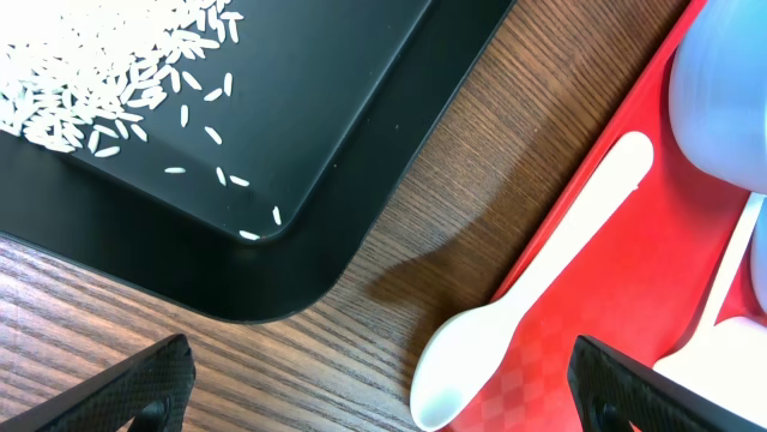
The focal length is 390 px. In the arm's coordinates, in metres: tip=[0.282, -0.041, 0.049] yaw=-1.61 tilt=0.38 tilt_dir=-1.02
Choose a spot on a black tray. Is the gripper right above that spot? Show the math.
Black tray: at (86, 217)
Where the gripper would land: (331, 266)
Gap right in the picture ≈ -0.068 m
Gap up in the picture ≈ 0.030 m
Picture right, in the arm's axes = (cos(yaw), sin(yaw)) = (cos(-1.61), sin(-1.61)) = (-0.039, -0.999)
Picture up, in the arm's axes = (-sin(yaw), cos(yaw)) = (0.999, -0.039)
Move = gap right * picture right + gap up * picture up = -0.068 * (-0.039, -0.999) + 0.030 * (0.999, -0.039) = (0.033, 0.067) m
New position = tip + move = (0.282, -0.041) + (0.033, 0.067) = (0.315, 0.026) m
Distance to move = sqrt(0.033^2 + 0.067^2) = 0.075 m
Lined up (within 0.02 m)? 0.075 >= 0.02, so no
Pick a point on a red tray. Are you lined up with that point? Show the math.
Red tray: at (624, 295)
Where the gripper would land: (331, 266)
Gap right in the picture ≈ 0.158 m
Gap up in the picture ≈ -0.035 m
Picture right, in the arm's axes = (cos(yaw), sin(yaw)) = (cos(-1.61), sin(-1.61)) = (-0.039, -0.999)
Picture up, in the arm's axes = (-sin(yaw), cos(yaw)) = (0.999, -0.039)
Move = gap right * picture right + gap up * picture up = 0.158 * (-0.039, -0.999) + (-0.035) * (0.999, -0.039) = (-0.041, -0.156) m
New position = tip + move = (0.282, -0.041) + (-0.041, -0.156) = (0.241, -0.197) m
Distance to move = sqrt((-0.041)^2 + (-0.156)^2) = 0.161 m
Lined up (within 0.02 m)? 0.161 >= 0.02, so no
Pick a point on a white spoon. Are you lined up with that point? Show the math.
White spoon: at (464, 352)
Where the gripper would land: (331, 266)
Gap right in the picture ≈ 0.056 m
Gap up in the picture ≈ -0.043 m
Picture right, in the arm's axes = (cos(yaw), sin(yaw)) = (cos(-1.61), sin(-1.61)) = (-0.039, -0.999)
Picture up, in the arm's axes = (-sin(yaw), cos(yaw)) = (0.999, -0.039)
Move = gap right * picture right + gap up * picture up = 0.056 * (-0.039, -0.999) + (-0.043) * (0.999, -0.039) = (-0.045, -0.054) m
New position = tip + move = (0.282, -0.041) + (-0.045, -0.054) = (0.237, -0.095) m
Distance to move = sqrt((-0.045)^2 + (-0.054)^2) = 0.070 m
Lined up (within 0.02 m)? 0.070 >= 0.02, so no
